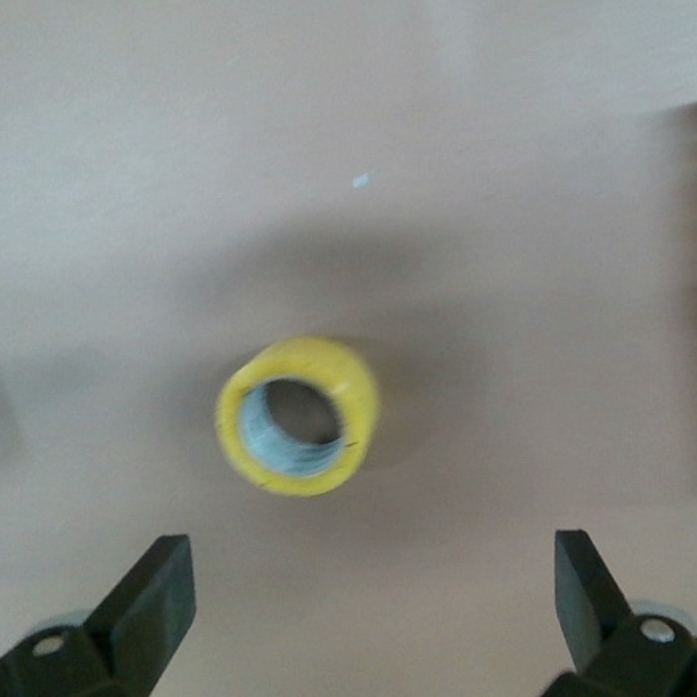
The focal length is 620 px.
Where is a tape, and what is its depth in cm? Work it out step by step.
Pixel: (284, 465)
Edges: (217, 416), (376, 416)
Span in the image = 376 − 217 = 159 px
Actual span ≈ 11.7 cm
Depth = focal length × actual span / span in the image = 620 × 11.7 / 159 = 45.6 cm
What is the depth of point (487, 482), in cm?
49.0
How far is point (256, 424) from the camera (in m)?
0.483
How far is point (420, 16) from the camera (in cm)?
41.1
